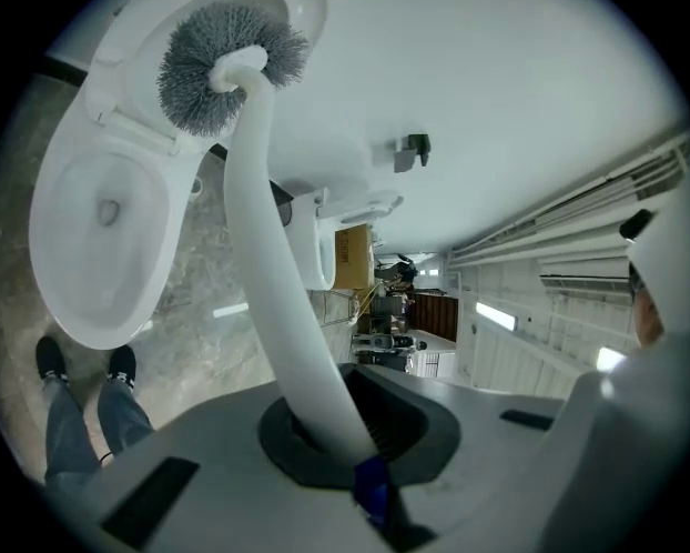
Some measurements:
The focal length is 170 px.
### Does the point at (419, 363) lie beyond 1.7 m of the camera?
yep

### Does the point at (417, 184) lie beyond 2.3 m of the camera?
nope

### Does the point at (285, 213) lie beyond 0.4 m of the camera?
yep

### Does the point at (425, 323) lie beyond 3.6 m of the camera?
yep

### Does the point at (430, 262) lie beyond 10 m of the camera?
nope

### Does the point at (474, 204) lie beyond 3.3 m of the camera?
nope

